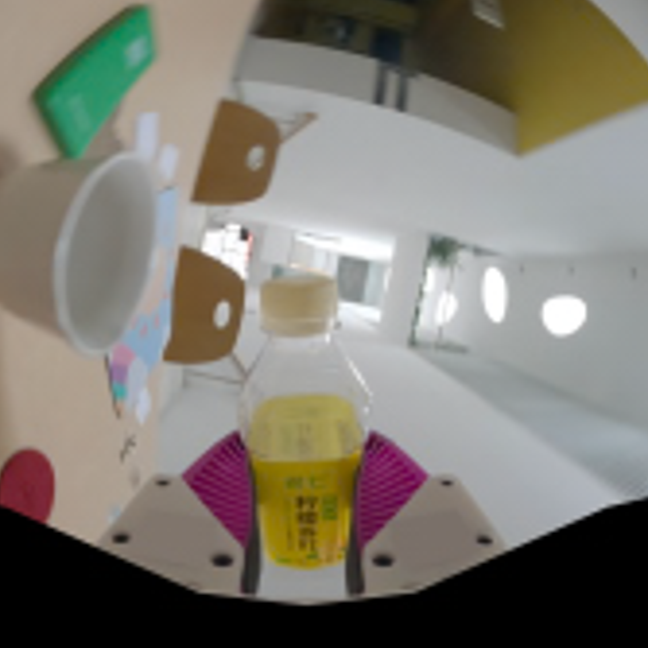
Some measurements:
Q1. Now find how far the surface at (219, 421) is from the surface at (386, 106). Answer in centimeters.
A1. 380.7 centimeters

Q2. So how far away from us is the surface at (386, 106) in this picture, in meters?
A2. 3.279 meters

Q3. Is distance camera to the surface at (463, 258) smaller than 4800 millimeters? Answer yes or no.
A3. no

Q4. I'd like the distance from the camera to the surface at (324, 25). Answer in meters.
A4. 4.701 meters

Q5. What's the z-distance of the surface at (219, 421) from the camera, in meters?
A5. 2.988 meters

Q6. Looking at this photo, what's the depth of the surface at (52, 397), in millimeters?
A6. 235 millimeters

